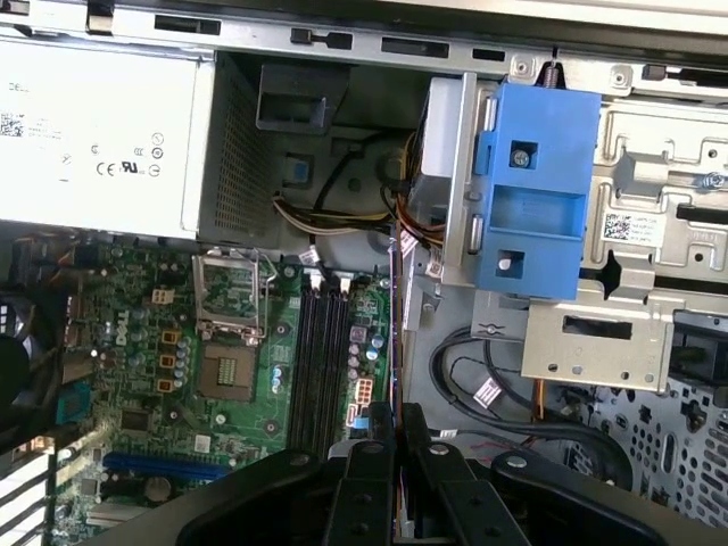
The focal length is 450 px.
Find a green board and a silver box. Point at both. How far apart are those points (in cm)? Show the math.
Green board: pixel (137, 341), depth ≈ 33.9 cm
Silver box: pixel (91, 125), depth ≈ 19.2 cm
Difference across the image ≈ 12.7 cm
Depth difference = 33.9 - 19.2 = 14.7 cm
Total distance = √(difference across the image² + depth difference²) = √(12.7² + 14.7²) = 19.4 cm
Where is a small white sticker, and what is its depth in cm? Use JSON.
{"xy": [631, 226], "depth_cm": 18.4}
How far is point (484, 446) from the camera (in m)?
0.342
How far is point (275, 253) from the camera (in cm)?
34.2
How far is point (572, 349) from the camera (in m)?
0.186
